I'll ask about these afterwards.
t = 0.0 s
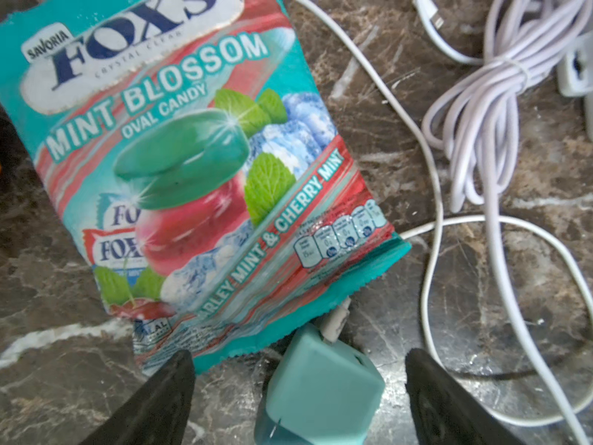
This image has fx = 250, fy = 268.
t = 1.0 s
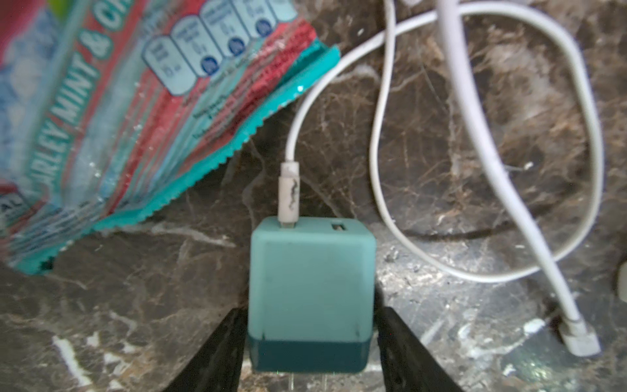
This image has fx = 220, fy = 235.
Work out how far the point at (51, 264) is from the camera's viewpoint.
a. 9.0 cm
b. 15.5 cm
a.
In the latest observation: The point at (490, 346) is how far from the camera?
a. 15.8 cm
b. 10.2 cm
b.
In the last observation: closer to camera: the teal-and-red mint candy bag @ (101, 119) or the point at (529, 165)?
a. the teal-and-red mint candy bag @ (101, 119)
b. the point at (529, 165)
a.
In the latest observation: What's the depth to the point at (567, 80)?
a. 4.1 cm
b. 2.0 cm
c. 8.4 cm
c.
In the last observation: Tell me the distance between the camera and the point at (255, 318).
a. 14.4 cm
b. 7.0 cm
b.
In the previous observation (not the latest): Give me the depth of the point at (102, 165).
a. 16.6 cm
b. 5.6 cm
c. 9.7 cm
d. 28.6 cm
c.
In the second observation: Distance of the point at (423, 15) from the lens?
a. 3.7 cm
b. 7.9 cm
b.
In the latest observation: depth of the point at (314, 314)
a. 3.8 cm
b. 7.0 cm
b.
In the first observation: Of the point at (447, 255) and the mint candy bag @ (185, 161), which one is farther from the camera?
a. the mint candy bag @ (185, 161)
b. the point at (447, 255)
b.
